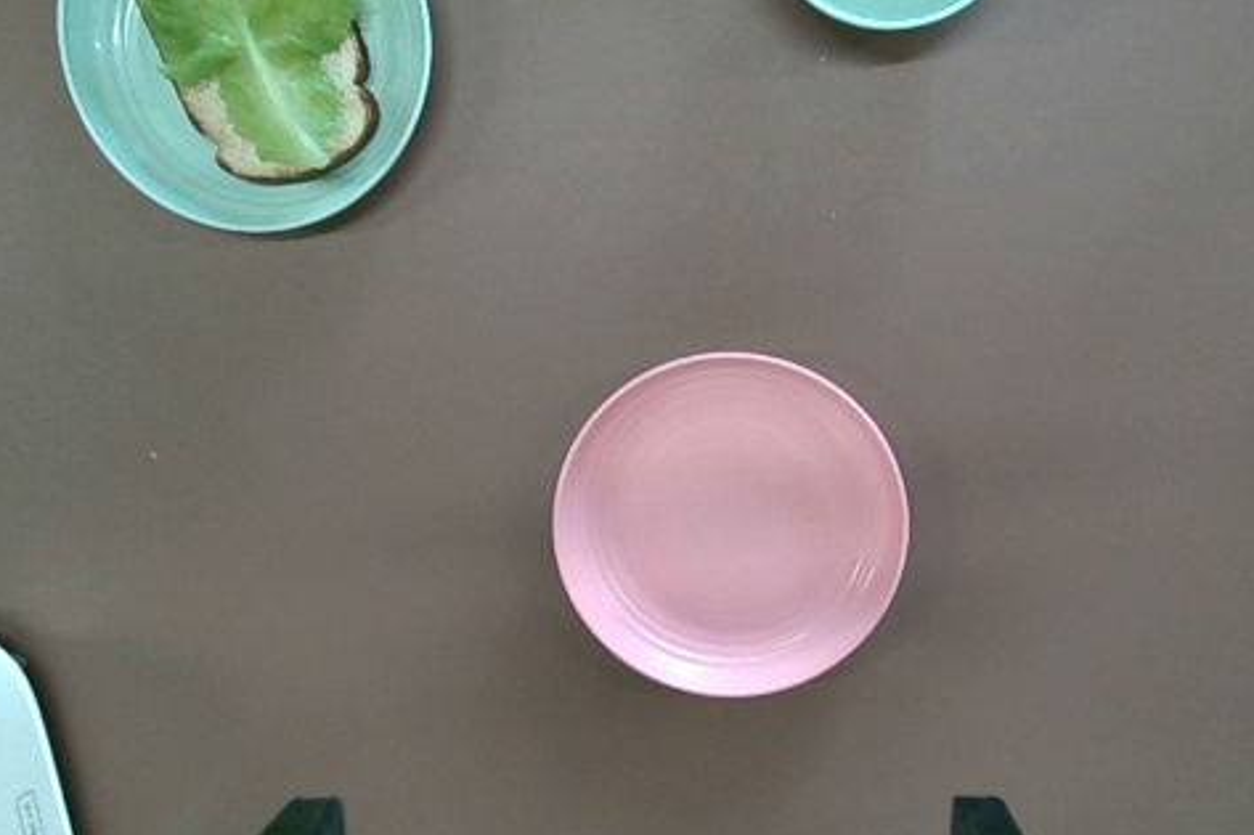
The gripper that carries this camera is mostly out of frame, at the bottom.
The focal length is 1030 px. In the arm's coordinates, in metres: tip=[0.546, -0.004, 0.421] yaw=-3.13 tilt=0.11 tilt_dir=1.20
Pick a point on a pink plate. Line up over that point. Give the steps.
Pink plate: pixel (735, 523)
Spot straight below the gripper: (730, 398)
Offset right in the picture ≈ 0.002 m
Offset up in the picture ≈ -0.074 m
Picture right, in the arm's axes = (cos(yaw), sin(yaw)) = (cos(-3.13), sin(-3.13)) = (-1.000, -0.012)
Picture up, in the arm's axes = (-sin(yaw), cos(yaw)) = (0.012, -1.000)
Move = offset right × picture right + offset up × picture up = 0.002 × (-1.000, -0.012) + (-0.074) × (0.012, -1.000) = (-0.003, 0.074) m
Target = tip + move = (0.546, -0.004) + (-0.003, 0.074) = (0.543, 0.070) m
Distance to move = √((-0.003)² + 0.074²) = 0.074 m
Lined up already (within 0.02 m)? 0.074 ≥ 0.02, so no
